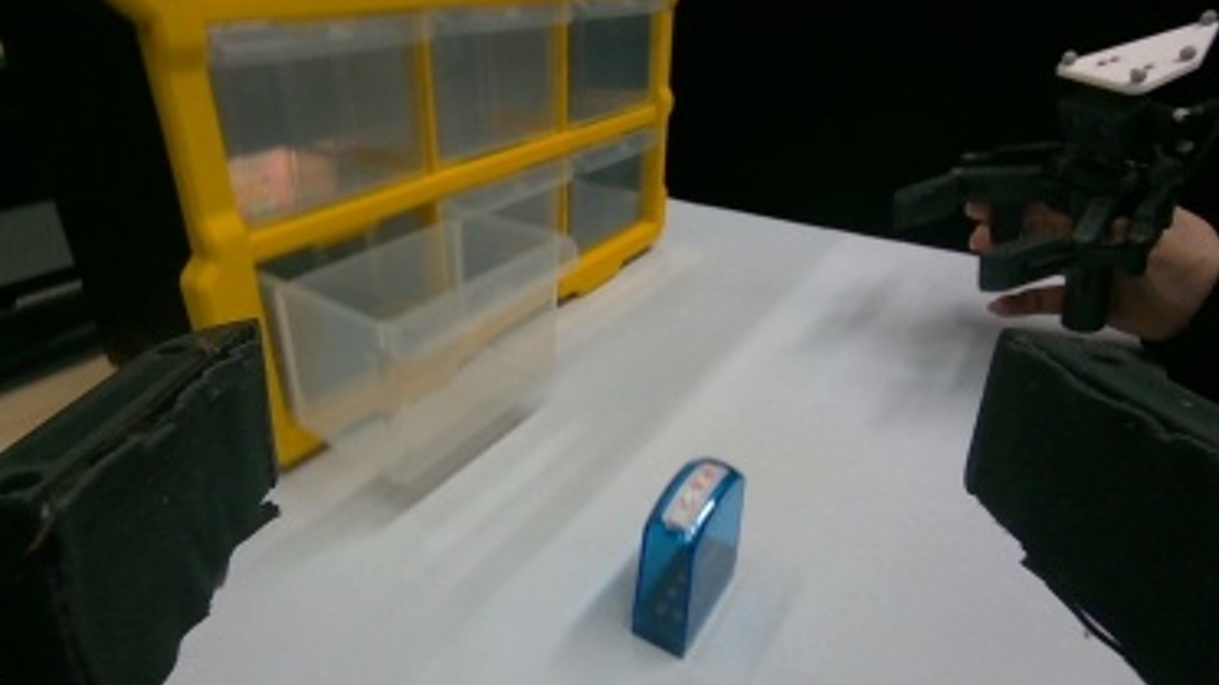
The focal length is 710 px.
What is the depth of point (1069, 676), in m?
0.25
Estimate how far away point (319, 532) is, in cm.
31.2
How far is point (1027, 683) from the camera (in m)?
0.25
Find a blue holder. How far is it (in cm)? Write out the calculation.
Pixel: (689, 535)
Edge pixels: (674, 654), (702, 459)
Span in the image = √((702 − 674)² + (654 − 459)²) = 197 px
Actual span ≈ 7.0 cm
Distance from the camera = focal length × actual span ÷ span in the image = 710 × 7.0 ÷ 197 = 25.2 cm
